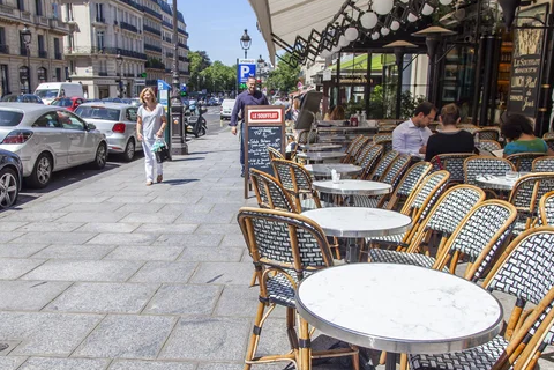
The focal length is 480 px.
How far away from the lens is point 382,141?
21.5ft

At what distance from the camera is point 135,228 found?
18.5 feet

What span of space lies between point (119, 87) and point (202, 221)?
59.3 meters

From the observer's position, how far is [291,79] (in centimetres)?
6121

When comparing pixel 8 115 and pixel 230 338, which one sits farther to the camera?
pixel 8 115

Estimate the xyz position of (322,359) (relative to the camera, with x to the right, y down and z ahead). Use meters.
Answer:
(0.26, 1.01, 2.79)

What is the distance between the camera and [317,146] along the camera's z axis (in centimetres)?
774

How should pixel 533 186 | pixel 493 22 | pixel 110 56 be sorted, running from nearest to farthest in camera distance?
pixel 533 186 → pixel 493 22 → pixel 110 56

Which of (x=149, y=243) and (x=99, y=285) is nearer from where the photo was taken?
(x=99, y=285)

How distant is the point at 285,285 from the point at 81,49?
65380mm

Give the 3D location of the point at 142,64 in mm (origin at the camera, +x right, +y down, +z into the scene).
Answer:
(-21771, -19525, 76504)

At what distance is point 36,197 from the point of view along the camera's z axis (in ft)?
24.8

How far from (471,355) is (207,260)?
2.88 meters

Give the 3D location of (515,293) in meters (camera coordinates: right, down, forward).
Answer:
(1.05, 0.47, 2.11)

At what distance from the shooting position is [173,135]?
1289 centimetres

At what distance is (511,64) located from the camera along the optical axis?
9.63 metres

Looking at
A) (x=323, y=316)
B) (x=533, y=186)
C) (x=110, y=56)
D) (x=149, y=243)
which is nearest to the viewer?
(x=323, y=316)

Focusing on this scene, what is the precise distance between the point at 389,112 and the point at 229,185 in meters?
6.23

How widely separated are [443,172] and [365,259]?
1089 millimetres

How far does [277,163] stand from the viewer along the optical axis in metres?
4.89

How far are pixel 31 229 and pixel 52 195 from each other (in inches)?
83.4

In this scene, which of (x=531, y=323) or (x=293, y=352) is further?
(x=293, y=352)

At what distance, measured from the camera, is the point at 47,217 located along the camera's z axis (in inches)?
240
